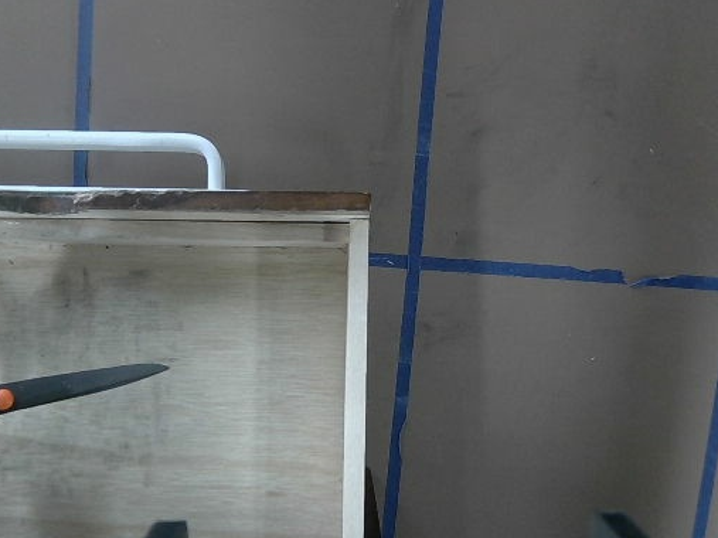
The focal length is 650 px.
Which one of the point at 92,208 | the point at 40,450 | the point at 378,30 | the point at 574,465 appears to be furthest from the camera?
the point at 574,465

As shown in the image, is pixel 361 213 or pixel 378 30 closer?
pixel 361 213

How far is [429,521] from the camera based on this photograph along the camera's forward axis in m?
0.494

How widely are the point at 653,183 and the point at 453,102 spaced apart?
0.155m

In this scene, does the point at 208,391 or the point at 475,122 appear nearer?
the point at 208,391

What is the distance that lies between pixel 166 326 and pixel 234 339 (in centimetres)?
3.9

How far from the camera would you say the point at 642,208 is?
477 millimetres

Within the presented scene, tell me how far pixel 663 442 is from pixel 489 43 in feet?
1.050

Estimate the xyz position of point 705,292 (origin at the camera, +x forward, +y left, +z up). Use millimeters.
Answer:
(483, -253, -17)

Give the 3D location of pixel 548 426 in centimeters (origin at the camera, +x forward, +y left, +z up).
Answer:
(48.9, -14.1, -11.8)

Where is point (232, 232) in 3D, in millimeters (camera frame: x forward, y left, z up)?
(343, 66, 19)

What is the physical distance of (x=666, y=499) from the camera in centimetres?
49.7

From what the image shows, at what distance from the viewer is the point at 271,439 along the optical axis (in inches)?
14.29

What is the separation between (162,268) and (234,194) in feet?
0.278

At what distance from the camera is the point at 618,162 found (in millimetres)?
473

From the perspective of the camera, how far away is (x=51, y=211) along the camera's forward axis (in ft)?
1.046

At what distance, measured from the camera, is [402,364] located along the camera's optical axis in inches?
19.00

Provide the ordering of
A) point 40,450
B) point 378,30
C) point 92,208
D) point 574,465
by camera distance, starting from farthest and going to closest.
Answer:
point 574,465 > point 378,30 > point 40,450 > point 92,208

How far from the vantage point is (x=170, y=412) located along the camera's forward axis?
362mm

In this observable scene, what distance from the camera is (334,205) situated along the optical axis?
310mm

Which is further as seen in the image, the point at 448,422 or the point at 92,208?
the point at 448,422

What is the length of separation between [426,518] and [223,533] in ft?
0.622

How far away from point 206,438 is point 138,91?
0.251m
